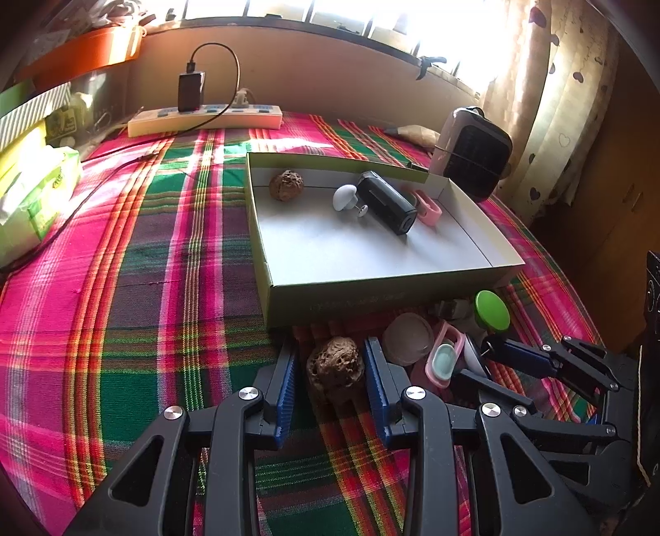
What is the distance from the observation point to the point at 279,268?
15.9 centimetres

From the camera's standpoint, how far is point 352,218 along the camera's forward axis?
0.216 m

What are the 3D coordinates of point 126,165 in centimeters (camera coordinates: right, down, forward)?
(-23.2, -13.1, 19.9)

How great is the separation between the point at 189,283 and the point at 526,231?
0.527 m

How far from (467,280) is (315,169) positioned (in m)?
0.162

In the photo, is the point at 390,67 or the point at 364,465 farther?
the point at 390,67

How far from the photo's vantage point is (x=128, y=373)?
92 millimetres

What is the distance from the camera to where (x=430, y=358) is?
0.123 m

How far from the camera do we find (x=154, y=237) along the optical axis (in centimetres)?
15.2

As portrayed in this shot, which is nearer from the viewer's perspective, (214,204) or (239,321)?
(239,321)

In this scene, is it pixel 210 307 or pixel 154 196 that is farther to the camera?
pixel 154 196

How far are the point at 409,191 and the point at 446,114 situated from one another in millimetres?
537

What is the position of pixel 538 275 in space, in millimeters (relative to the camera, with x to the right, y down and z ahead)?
(297, -7, 271)

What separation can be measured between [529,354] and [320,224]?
0.590ft

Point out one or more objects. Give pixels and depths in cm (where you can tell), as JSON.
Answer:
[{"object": "brown walnut", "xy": [336, 367], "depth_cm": 10.4}, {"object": "open box", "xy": [383, 285], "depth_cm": 12.9}, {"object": "tissue pack", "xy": [36, 194]}, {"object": "white mushroom knob", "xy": [344, 197], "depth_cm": 20.2}, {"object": "small dark heater", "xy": [474, 153], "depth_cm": 28.0}, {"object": "power strip", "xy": [204, 115], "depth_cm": 28.4}]

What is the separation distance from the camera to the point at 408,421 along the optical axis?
0.069m

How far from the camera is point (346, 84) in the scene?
459 millimetres

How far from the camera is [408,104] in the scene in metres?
0.520
